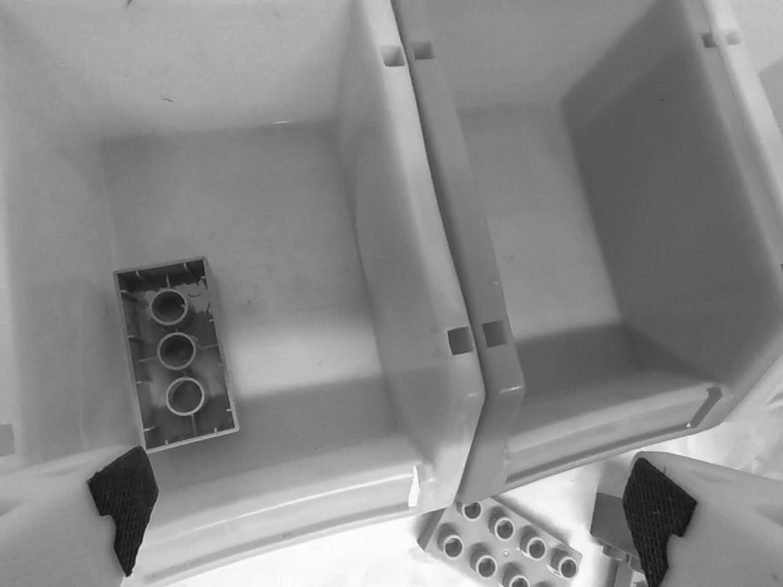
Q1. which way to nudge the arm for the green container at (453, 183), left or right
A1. Pretty sure it's right.

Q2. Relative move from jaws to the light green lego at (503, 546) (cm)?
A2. To get to the light green lego at (503, 546): 4.8 cm right, 10.4 cm down and 6.2 cm forward.

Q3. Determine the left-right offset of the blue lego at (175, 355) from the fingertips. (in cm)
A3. I'd say 7.4 cm left.

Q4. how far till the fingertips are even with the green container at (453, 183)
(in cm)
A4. I'd say 7.1 cm.

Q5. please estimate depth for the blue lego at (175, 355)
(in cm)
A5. Roughly 16.9 cm from the viewpoint.

